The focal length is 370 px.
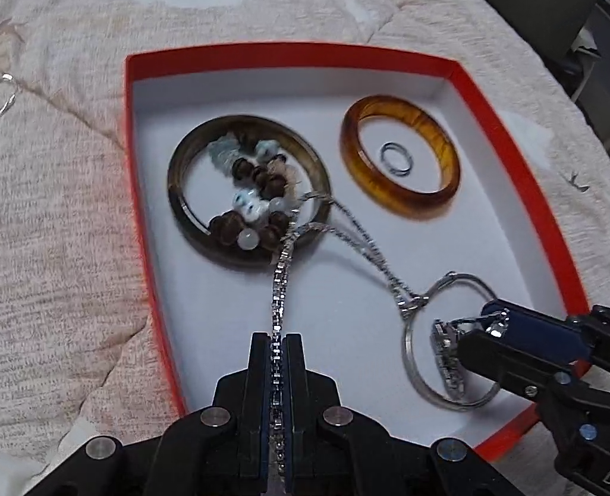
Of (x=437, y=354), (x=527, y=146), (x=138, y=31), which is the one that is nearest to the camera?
(x=437, y=354)

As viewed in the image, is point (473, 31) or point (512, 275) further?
point (473, 31)

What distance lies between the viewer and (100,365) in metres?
0.115

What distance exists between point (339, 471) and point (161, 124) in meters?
0.164

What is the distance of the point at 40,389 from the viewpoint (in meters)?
0.102

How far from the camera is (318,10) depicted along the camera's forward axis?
243 millimetres

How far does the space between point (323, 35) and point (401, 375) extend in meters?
0.224

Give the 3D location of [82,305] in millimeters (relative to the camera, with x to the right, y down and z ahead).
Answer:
(-85, 22, 121)

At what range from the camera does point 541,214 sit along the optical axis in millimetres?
180

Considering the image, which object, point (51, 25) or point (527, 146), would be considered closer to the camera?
point (51, 25)

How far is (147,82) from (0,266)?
107 mm

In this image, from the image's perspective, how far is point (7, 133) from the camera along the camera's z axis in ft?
0.430

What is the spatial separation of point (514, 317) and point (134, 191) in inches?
6.33

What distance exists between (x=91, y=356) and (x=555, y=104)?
431 millimetres

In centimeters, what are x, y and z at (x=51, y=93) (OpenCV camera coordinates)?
(-13.3, -8.4, 14.7)

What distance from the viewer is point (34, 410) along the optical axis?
9.8 cm

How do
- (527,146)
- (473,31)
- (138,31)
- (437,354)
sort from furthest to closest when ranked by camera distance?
(473,31) > (527,146) > (138,31) > (437,354)

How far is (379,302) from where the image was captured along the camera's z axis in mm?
164

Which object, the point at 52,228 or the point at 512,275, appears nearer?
the point at 52,228

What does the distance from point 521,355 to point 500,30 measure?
1.259 feet

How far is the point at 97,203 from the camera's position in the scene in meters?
0.137

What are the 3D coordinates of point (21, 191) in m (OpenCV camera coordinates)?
(-0.125, -0.025, 0.125)

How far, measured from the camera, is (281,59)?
0.170m
